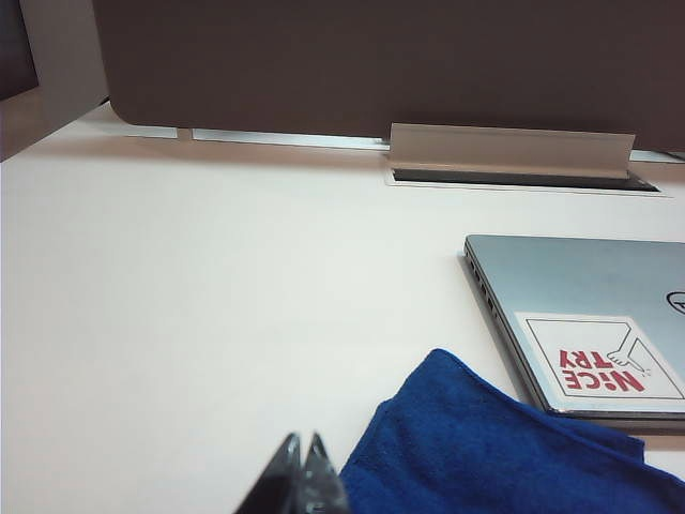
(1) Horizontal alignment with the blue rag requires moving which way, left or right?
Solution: Right
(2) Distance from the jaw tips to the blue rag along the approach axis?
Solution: 11.6 cm
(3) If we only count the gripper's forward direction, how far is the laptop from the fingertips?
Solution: 24.7 cm
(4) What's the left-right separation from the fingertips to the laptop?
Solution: Right 19.0 cm
